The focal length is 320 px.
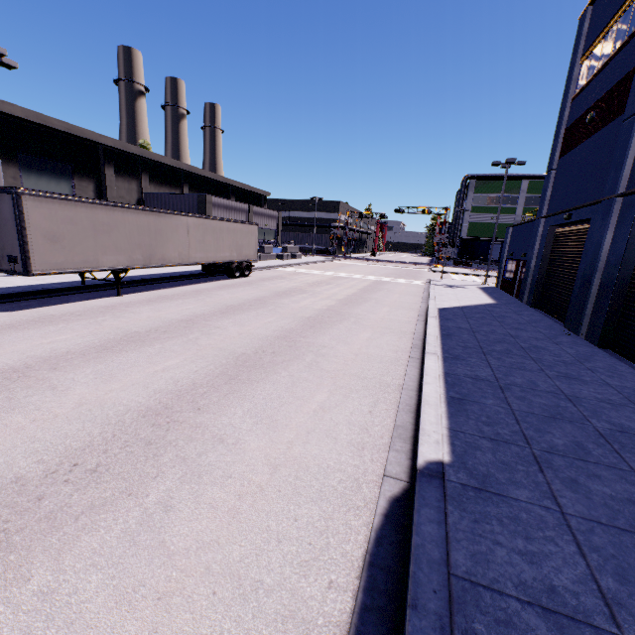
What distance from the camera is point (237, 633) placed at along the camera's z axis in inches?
98.6

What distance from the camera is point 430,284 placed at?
25.4 m

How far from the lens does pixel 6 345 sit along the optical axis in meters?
7.88

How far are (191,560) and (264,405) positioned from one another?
9.76 ft

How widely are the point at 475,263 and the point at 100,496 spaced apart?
58.9 meters

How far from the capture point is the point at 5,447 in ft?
14.3

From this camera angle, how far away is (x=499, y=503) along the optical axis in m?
3.64

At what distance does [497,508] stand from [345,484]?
1746 millimetres

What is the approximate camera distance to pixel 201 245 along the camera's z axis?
18672 mm

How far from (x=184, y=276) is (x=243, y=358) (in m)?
15.0

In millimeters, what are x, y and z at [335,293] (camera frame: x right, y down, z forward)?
(1127, -1493, 19500)

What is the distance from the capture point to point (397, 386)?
7.12 metres

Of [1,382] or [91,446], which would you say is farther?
[1,382]

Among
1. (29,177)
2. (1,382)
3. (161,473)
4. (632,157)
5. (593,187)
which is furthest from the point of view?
(29,177)

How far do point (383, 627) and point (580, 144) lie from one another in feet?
64.4

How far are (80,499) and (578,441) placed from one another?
6.95 meters

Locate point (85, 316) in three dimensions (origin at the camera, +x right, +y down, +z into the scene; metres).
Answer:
(-7.98, -0.05, 10.93)

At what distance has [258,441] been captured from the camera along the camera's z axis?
488 cm

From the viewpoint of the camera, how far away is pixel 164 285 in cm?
1811

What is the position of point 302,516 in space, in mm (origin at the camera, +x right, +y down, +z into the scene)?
(-175, 2258, 3604)

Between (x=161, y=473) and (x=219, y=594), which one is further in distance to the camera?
(x=161, y=473)

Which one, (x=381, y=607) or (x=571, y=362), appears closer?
(x=381, y=607)

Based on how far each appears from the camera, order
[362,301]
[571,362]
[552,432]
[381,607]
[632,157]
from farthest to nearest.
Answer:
[362,301] → [632,157] → [571,362] → [552,432] → [381,607]
